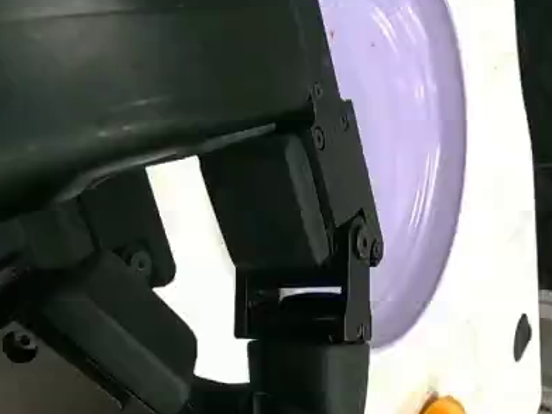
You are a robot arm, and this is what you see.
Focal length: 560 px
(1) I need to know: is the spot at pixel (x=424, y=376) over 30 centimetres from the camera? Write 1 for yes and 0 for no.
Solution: 1
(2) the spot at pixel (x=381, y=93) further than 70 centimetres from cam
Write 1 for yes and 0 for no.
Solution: 0
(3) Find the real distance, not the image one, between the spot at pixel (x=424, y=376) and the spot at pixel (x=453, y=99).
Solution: Just about 20.9 centimetres.
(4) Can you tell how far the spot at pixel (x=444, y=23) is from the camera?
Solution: Roughly 33.1 centimetres from the viewpoint.
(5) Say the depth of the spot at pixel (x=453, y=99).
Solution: It's about 35.6 centimetres away.
